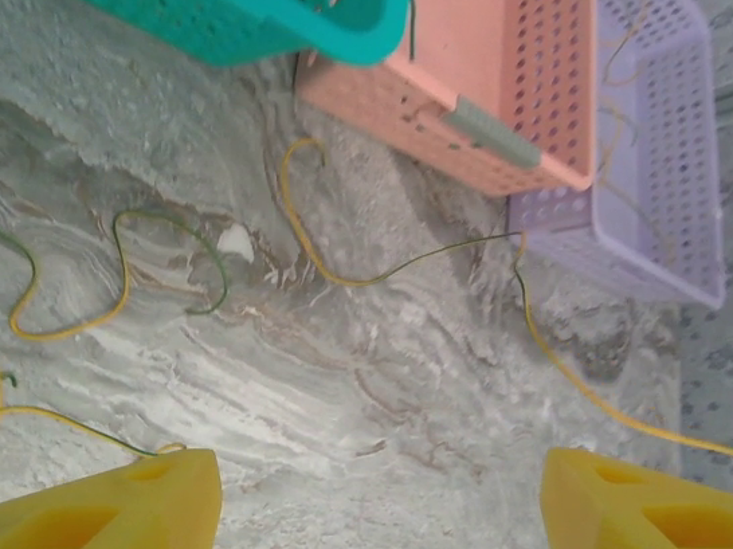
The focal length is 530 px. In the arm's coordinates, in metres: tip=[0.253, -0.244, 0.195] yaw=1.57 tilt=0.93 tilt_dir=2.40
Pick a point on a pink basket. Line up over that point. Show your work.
Pink basket: at (501, 77)
Where the gripper would land: (100, 417)
Gap right in the image ≈ 0.287 m
Gap up in the image ≈ 0.269 m
Image right, in the arm's axes = (cos(yaw), sin(yaw)) = (cos(1.57), sin(1.57)) = (0.001, 1.000)
Image up, in the arm's axes = (-sin(yaw), cos(yaw)) = (-1.000, 0.001)
Move = gap right × image right + gap up × image up = 0.287 × (0.001, 1.000) + 0.269 × (-1.000, 0.001) = (-0.269, 0.287) m
Target = tip + move = (0.253, -0.244) + (-0.269, 0.287) = (-0.016, 0.043) m
Length of the move = √((-0.269)² + 0.287²) = 0.393 m
Lined up before moving (within 0.02 m)? 0.393 ≥ 0.02, so no
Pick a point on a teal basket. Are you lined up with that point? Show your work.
Teal basket: at (232, 26)
Where the gripper would land: (100, 417)
Gap right in the image ≈ 0.022 m
Gap up in the image ≈ 0.166 m
Image right, in the arm's axes = (cos(yaw), sin(yaw)) = (cos(1.57), sin(1.57)) = (0.001, 1.000)
Image up, in the arm's axes = (-sin(yaw), cos(yaw)) = (-1.000, 0.001)
Move = gap right × image right + gap up × image up = 0.022 × (0.001, 1.000) + 0.166 × (-1.000, 0.001) = (-0.166, 0.022) m
Target = tip + move = (0.253, -0.244) + (-0.166, 0.022) = (0.087, -0.222) m
Length of the move = √((-0.166)² + 0.022²) = 0.167 m
Lined up (within 0.02 m)? 0.167 ≥ 0.02, so no
